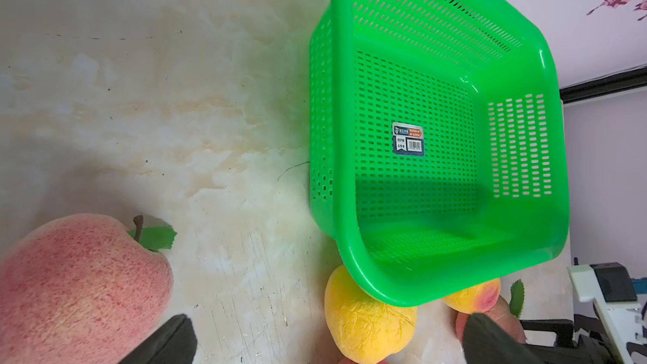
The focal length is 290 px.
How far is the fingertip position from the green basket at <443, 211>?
12.3 in
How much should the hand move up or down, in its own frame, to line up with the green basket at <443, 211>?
down: 4.8 in
